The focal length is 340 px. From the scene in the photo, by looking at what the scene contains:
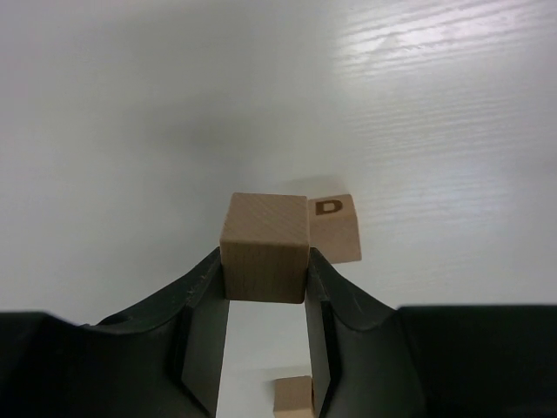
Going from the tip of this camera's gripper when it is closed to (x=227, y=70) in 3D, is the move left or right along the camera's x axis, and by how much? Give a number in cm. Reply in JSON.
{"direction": "left", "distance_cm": 2.2}

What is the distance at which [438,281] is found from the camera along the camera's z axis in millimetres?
229

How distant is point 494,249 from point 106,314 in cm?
28.4

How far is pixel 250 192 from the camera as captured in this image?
211 millimetres

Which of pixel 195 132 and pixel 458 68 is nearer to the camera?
pixel 458 68

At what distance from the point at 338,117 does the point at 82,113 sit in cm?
14.9

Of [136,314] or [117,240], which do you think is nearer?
[136,314]

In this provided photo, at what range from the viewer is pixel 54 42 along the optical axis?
0.183 metres

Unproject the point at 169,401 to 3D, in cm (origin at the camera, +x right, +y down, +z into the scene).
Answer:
(-2.3, 4.0, 7.0)

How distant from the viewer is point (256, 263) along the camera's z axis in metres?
0.118

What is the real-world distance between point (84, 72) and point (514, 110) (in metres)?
0.235

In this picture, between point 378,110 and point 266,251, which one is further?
point 378,110

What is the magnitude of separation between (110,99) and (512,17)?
0.697ft

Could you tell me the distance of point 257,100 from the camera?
0.187 m

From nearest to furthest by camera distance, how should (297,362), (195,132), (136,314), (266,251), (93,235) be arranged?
(136,314)
(266,251)
(195,132)
(93,235)
(297,362)

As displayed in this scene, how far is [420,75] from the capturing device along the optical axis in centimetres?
17.5

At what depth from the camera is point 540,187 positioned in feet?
0.643

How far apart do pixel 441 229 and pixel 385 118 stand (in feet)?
0.263

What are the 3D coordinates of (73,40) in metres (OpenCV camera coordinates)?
(-0.112, -0.091, 0.181)

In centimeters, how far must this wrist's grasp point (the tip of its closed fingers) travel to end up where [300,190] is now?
6.9

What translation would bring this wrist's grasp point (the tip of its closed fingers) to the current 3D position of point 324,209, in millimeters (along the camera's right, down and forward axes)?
(31, -19, 46)

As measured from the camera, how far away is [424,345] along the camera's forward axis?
0.032 meters

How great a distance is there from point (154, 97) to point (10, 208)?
13.7 centimetres

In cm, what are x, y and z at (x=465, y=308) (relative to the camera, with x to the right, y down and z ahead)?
(1.9, 1.0, 3.4)

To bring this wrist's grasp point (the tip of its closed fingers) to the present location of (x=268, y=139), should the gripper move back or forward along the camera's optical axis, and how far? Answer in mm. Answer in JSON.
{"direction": "forward", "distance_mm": 47}

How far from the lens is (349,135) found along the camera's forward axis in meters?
0.191

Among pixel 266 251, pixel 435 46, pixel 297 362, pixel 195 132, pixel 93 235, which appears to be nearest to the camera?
pixel 266 251
